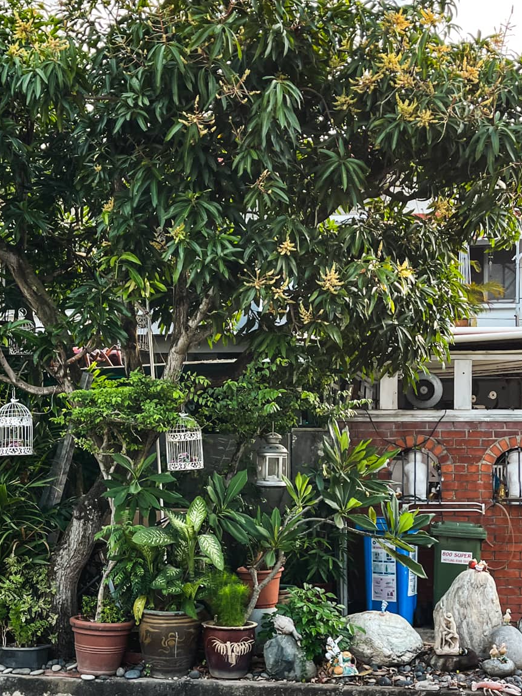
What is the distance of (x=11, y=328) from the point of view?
713 centimetres

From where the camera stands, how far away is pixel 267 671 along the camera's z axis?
252 inches

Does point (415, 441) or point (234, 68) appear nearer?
point (234, 68)

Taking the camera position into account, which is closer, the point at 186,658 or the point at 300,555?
the point at 186,658

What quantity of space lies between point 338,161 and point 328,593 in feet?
11.7

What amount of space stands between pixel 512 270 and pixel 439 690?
14.2m

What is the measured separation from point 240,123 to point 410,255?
1.77 m

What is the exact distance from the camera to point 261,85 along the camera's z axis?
6604mm

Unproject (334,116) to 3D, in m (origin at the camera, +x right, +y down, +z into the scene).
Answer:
(0.55, -1.75, 6.81)

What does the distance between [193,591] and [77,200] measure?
334 centimetres

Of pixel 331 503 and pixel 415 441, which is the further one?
pixel 415 441

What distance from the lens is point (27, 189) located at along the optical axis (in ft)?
24.8

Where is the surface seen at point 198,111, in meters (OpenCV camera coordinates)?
(-0.44, -1.67, 6.43)

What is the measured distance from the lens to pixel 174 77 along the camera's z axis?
6.26m

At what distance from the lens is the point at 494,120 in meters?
6.46

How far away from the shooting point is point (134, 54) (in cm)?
654

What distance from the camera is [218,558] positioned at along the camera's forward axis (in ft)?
21.2

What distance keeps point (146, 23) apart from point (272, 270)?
197cm

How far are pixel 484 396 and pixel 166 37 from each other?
10156 millimetres

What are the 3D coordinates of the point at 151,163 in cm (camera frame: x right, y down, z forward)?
(-79, -132, 651)

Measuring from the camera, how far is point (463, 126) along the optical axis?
249 inches
